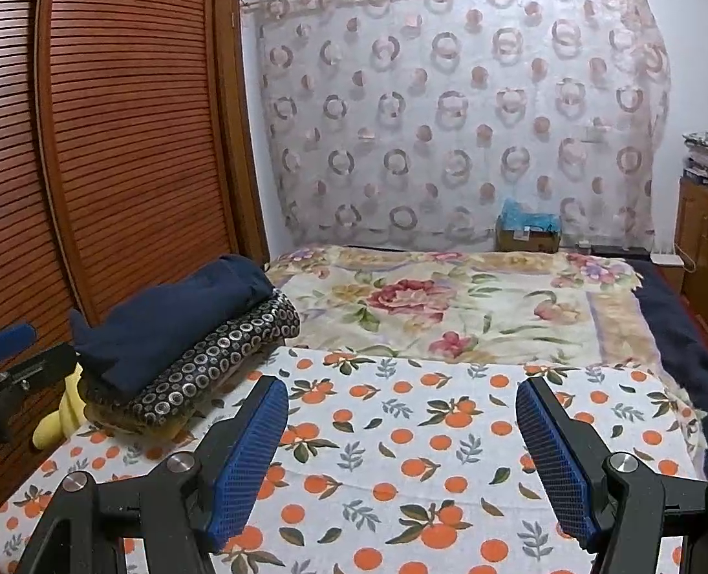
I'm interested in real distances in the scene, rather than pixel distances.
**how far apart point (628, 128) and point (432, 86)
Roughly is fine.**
1.0 metres.

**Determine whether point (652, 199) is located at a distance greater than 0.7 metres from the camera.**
Yes.

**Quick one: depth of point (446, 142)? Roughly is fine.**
1.9 metres.

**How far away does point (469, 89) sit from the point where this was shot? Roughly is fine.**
1.7 metres.

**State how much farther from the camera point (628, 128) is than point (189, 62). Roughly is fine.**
0.4 metres.

